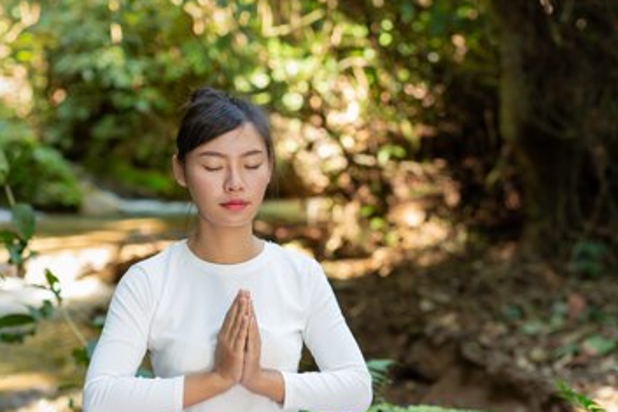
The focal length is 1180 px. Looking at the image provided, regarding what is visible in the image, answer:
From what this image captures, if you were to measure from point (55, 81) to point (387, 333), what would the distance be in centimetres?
786

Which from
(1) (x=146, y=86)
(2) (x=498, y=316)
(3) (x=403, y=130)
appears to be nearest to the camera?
(2) (x=498, y=316)

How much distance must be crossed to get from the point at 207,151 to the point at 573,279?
4.30m

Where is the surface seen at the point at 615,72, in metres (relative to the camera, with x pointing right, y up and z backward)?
(1.79, 0.78, -6.82)

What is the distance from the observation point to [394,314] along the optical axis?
6446 mm

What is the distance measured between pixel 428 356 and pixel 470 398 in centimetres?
44

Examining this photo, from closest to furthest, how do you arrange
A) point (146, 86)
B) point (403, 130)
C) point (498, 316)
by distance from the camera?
1. point (498, 316)
2. point (403, 130)
3. point (146, 86)

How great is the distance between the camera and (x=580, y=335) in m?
5.90

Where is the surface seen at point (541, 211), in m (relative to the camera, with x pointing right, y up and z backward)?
(1.43, -0.03, -7.19)

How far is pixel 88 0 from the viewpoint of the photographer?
12688 millimetres

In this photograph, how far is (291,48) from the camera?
7607 millimetres

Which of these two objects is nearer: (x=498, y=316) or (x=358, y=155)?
(x=498, y=316)

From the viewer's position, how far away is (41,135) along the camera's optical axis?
519 inches

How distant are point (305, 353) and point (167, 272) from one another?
11.0 ft

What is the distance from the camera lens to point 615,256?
6.85 meters

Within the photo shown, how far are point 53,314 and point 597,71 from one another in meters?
3.49

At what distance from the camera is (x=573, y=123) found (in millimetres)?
6906

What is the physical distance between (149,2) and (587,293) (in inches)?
153

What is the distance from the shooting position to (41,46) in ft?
42.1

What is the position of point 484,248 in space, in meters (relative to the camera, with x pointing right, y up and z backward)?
(1.11, -0.26, -7.39)

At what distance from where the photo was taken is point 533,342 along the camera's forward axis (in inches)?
234

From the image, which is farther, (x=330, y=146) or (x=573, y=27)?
(x=330, y=146)
